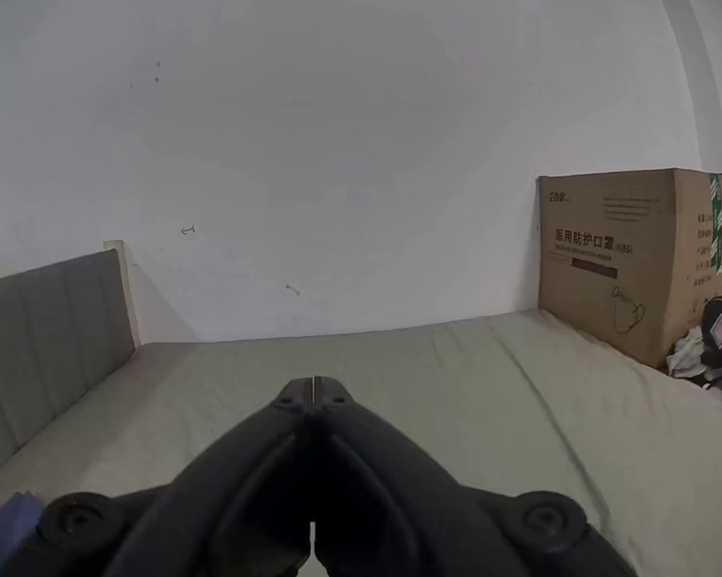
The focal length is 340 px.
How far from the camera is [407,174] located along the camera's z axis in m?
1.048

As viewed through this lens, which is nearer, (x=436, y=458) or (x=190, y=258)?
(x=436, y=458)

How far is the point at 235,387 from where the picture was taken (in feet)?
2.570

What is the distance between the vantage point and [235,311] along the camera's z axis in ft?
3.539

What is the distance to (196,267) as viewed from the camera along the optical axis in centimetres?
102.5

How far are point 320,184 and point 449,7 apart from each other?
81.8 centimetres

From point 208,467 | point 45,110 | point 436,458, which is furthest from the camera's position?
point 45,110

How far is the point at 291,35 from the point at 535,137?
3.080 feet

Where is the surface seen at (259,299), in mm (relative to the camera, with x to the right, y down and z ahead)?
(-329, 40, 1080)

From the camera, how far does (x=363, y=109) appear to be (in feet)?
3.203

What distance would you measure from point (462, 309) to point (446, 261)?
184 millimetres

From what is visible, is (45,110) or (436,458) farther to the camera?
(45,110)

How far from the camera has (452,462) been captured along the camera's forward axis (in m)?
0.526

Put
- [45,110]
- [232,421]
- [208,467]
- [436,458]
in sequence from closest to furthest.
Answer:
1. [208,467]
2. [436,458]
3. [232,421]
4. [45,110]

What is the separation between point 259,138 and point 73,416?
94.9 centimetres

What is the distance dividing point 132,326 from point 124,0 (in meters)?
1.252

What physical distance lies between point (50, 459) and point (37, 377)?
0.659 ft

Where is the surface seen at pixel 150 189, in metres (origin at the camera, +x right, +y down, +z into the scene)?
(-0.692, -0.314, 0.939)

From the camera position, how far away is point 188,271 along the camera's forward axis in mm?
1025

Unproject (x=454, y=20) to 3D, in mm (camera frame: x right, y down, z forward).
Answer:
(371, -923, 926)

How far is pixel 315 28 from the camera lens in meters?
0.882

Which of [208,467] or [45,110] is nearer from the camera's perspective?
[208,467]

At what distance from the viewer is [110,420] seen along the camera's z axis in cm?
59.1
